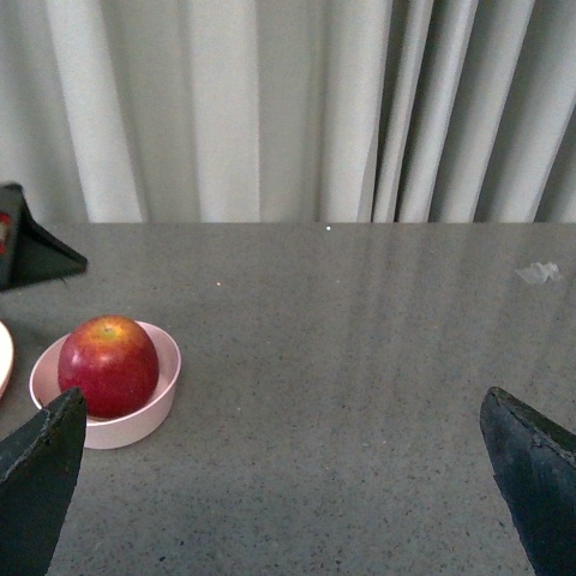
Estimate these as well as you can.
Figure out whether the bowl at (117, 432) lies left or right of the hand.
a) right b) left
b
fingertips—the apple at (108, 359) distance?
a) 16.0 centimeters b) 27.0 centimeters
b
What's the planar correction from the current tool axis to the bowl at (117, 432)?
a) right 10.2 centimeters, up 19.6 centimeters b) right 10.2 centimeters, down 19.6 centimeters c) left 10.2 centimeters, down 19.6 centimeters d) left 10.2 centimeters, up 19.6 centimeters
c
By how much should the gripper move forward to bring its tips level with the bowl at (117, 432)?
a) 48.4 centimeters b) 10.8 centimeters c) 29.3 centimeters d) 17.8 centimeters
d
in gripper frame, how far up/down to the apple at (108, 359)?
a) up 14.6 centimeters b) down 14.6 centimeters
b
